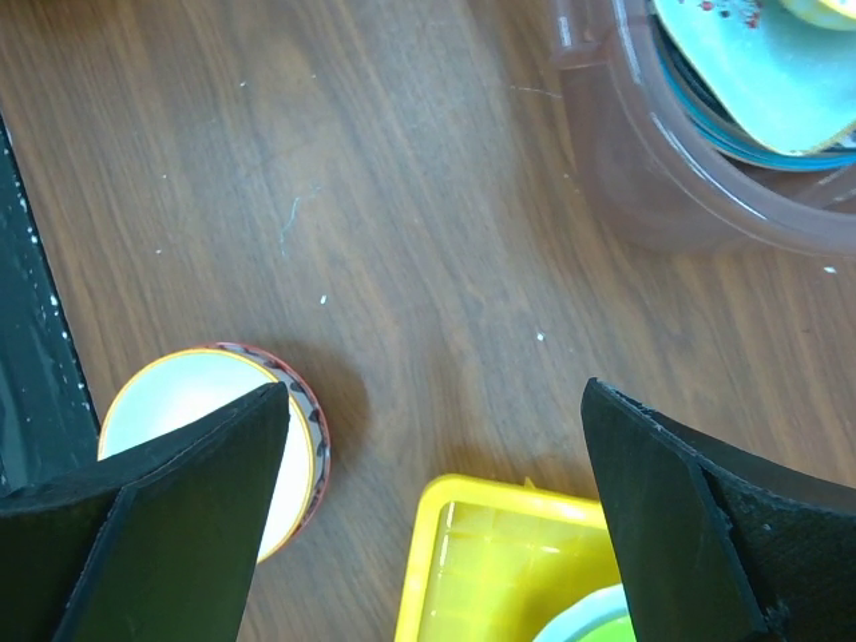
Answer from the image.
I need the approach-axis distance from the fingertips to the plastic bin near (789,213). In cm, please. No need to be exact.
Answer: around 6 cm
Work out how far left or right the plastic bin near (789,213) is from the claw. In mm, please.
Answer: right by 121 mm
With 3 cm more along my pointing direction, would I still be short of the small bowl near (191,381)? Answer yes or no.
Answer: yes
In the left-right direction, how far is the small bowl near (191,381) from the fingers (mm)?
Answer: left by 118 mm
